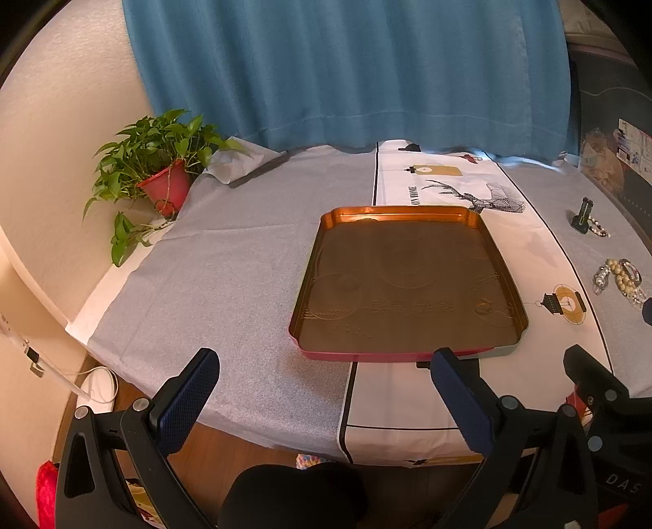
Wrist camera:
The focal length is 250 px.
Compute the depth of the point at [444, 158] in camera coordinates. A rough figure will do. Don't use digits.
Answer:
Twenty-one inches.
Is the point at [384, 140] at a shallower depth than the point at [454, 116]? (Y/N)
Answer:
N.
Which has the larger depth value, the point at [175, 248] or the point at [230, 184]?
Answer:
The point at [230, 184].
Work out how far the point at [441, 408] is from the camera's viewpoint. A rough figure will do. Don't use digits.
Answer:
Seven inches.
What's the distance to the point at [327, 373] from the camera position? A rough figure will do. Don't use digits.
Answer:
Nine inches.
